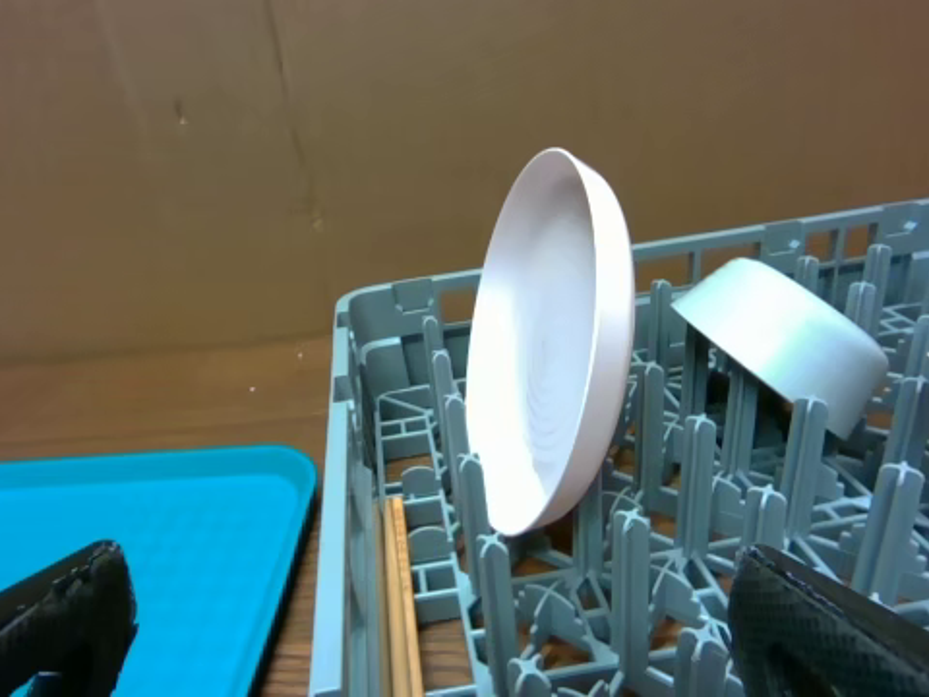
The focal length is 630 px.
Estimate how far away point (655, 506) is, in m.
0.355
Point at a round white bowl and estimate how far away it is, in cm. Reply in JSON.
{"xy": [779, 330], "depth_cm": 31.0}
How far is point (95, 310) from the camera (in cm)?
65.8
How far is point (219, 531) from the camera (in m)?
0.390
